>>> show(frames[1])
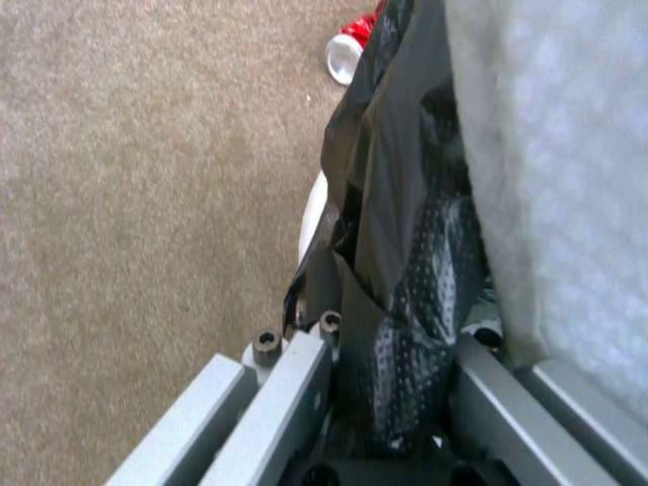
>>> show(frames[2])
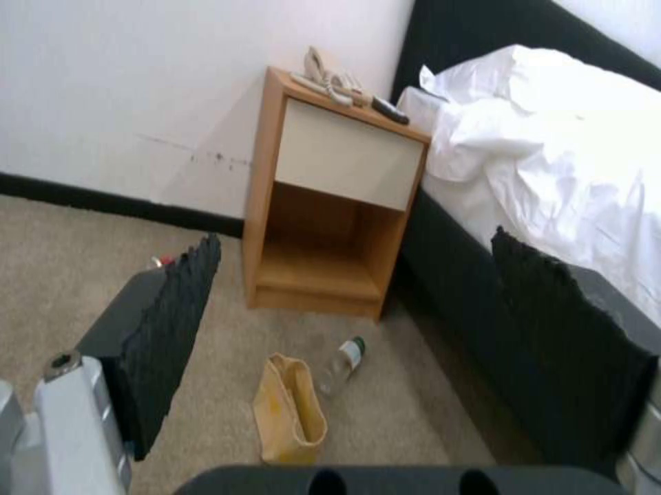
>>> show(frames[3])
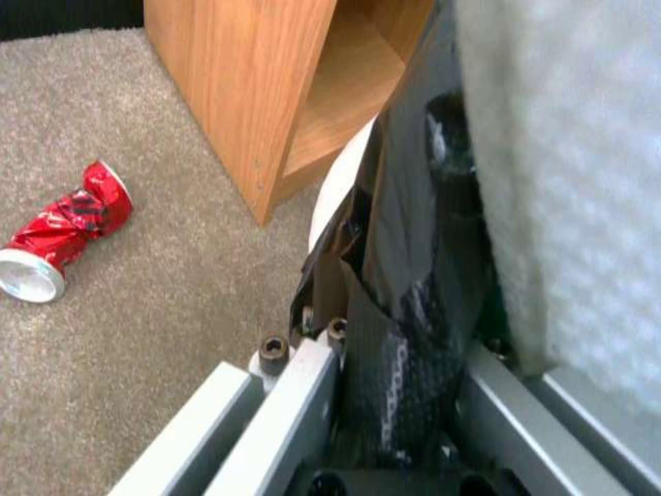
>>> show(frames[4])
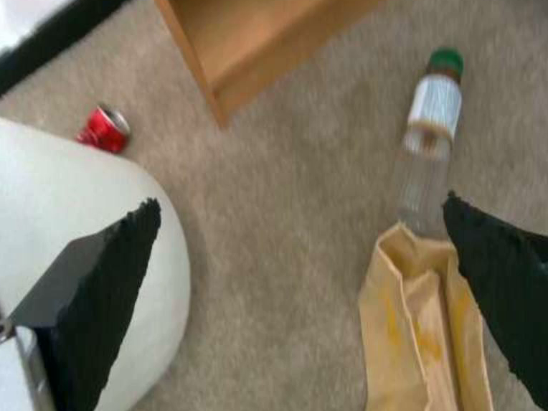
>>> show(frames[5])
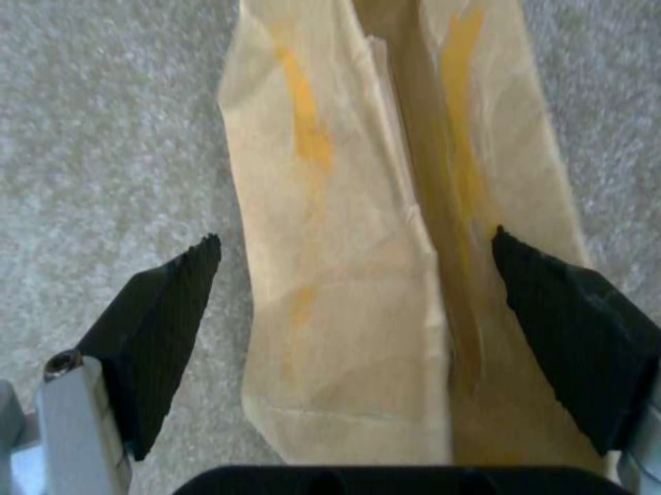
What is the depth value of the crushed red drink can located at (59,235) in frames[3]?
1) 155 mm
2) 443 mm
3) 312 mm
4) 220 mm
3) 312 mm
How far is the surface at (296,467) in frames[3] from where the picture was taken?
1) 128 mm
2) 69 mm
2) 69 mm
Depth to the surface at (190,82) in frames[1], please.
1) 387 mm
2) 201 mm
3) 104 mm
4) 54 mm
1) 387 mm
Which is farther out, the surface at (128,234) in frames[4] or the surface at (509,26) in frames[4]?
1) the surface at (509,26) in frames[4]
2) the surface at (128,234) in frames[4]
1) the surface at (509,26) in frames[4]
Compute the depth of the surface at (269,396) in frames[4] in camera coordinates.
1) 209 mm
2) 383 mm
2) 383 mm
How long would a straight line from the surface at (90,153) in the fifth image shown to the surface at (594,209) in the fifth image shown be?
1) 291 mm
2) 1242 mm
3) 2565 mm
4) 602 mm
1) 291 mm
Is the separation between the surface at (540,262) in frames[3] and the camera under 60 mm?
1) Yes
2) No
2) No
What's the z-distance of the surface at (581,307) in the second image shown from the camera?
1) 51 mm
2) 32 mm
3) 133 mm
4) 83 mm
4) 83 mm
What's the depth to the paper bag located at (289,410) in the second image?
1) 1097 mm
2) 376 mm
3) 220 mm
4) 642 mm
4) 642 mm
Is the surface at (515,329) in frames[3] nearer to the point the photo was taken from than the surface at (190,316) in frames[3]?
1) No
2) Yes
2) Yes
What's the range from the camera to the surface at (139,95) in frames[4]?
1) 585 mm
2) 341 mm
1) 585 mm
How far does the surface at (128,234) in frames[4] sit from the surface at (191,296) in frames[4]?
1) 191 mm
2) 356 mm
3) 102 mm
2) 356 mm
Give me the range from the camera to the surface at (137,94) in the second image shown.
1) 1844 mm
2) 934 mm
2) 934 mm
